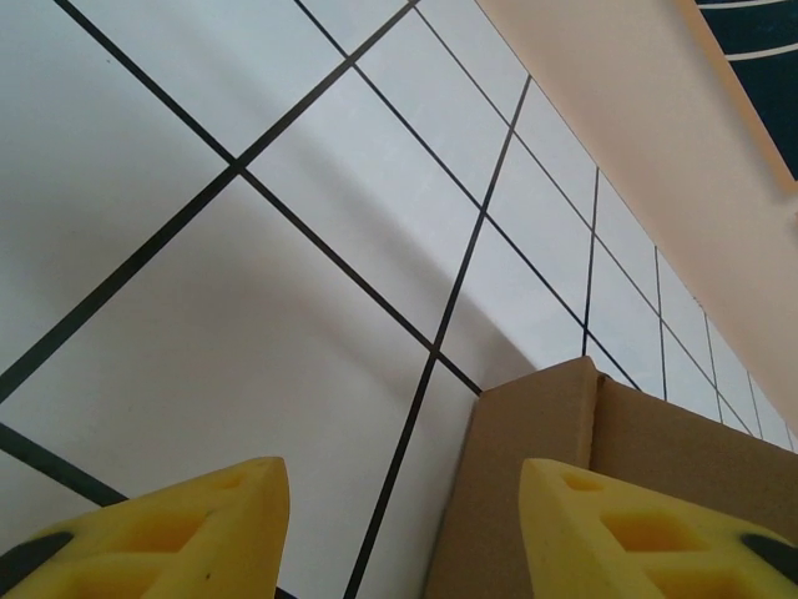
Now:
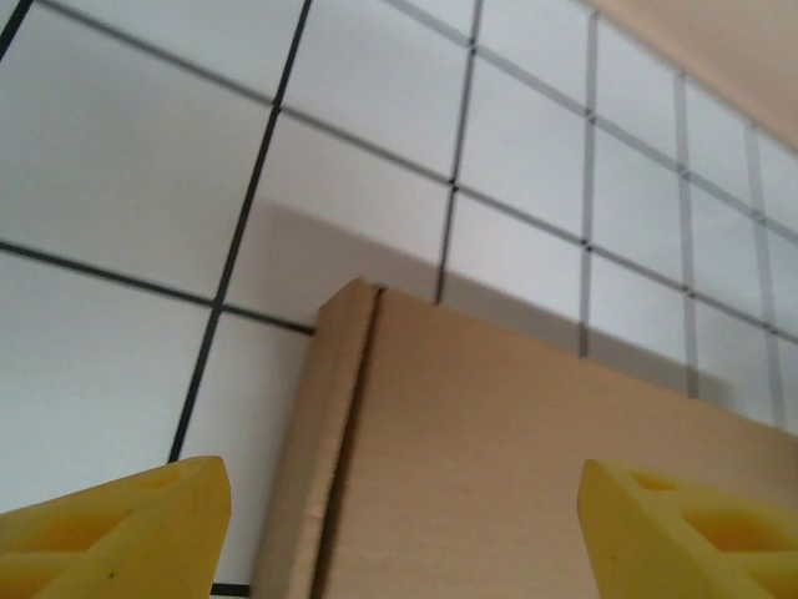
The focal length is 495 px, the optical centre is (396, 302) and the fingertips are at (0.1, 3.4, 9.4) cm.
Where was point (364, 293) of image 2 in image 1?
[592, 374]
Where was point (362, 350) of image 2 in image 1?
[592, 426]
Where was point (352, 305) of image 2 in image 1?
[581, 380]
